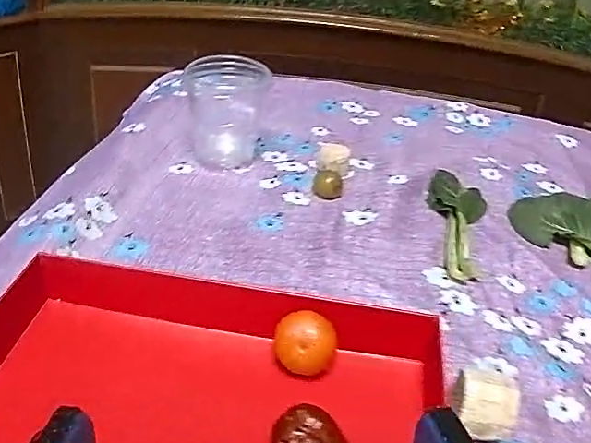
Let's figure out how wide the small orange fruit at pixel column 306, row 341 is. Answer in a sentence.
The small orange fruit at pixel column 306, row 341 measures 0.032 meters across.
